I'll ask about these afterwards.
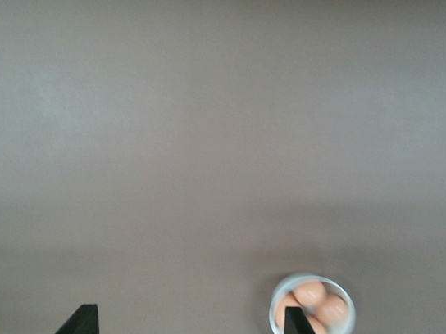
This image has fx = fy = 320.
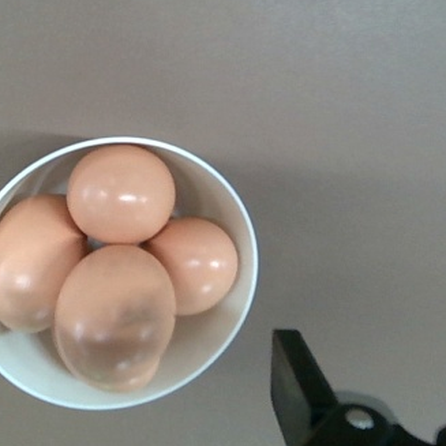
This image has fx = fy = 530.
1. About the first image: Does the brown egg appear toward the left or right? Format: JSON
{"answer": "right"}
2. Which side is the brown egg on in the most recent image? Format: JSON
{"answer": "left"}
